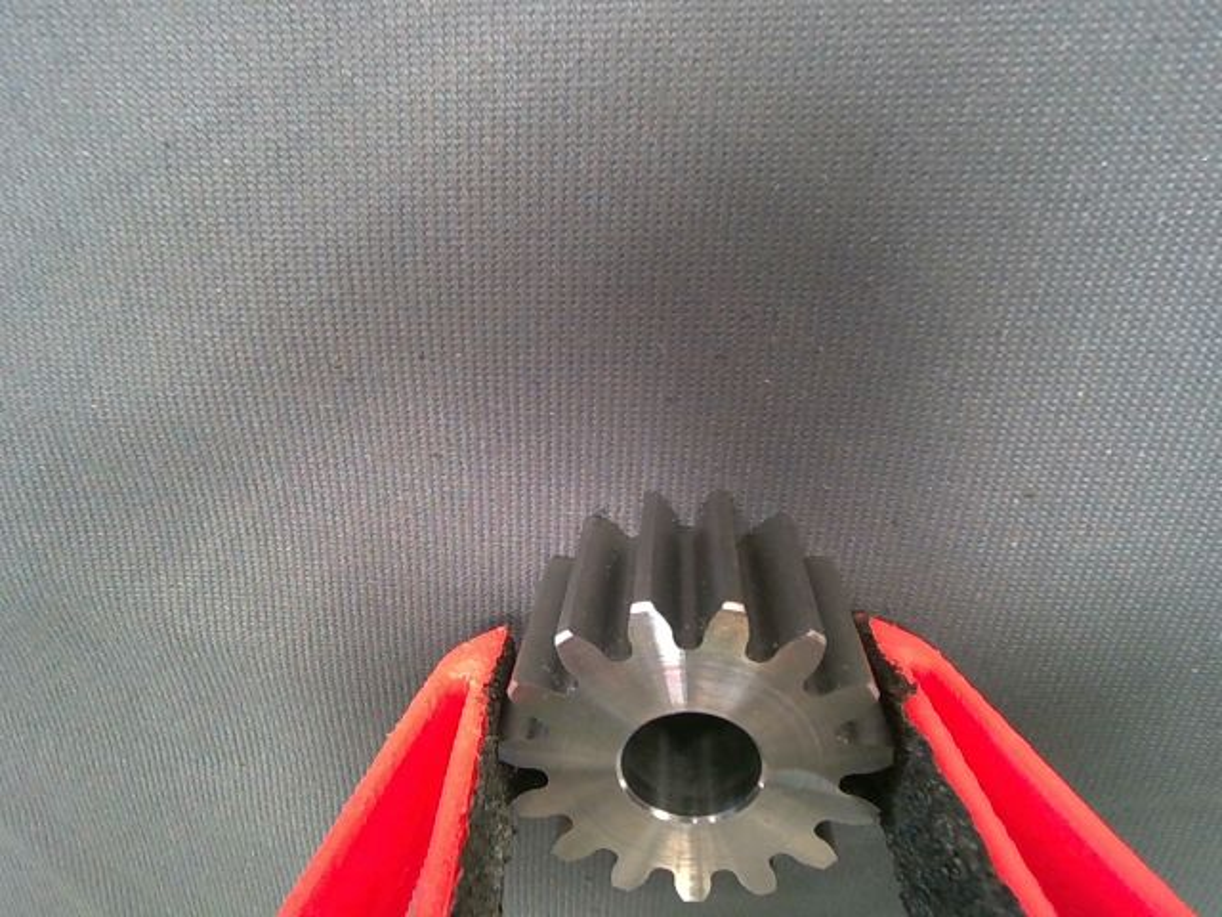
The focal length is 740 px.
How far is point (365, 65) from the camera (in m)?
0.07
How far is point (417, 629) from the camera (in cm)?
10.4
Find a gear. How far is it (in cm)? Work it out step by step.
Location: (694, 692)
Endpoints: (513, 701), (877, 691)
Size in pixels = sqrt((877 - 513)^2 + (701 - 691)^2) = 364 px
Actual size ≈ 3.7 cm
Distance = focal length * actual size / size in pixels = 740 * 3.7 / 364 = 7.5 cm
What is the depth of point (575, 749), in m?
0.08
